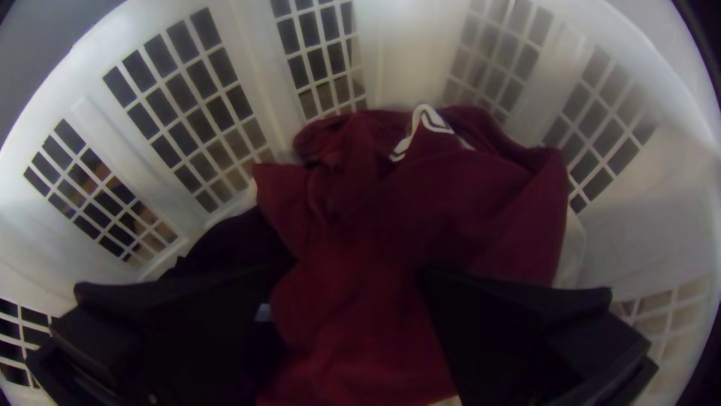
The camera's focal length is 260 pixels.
Q: In terms of distance to the camera, which is greater: pixel (242,307) or pixel (511,343)?
A: Pixel (242,307)
Q: In terms of distance to the camera, which is greater: pixel (207,22) or pixel (129,274)?
A: Pixel (129,274)
Q: In terms of distance to the camera, which is greater: pixel (353,45) or pixel (185,55)?
A: Pixel (353,45)
Q: How far does pixel (185,55) sit from pixel (243,88)?
A: 65 mm
Q: What's the distance to pixel (243,88) from the camera position?
A: 204 mm
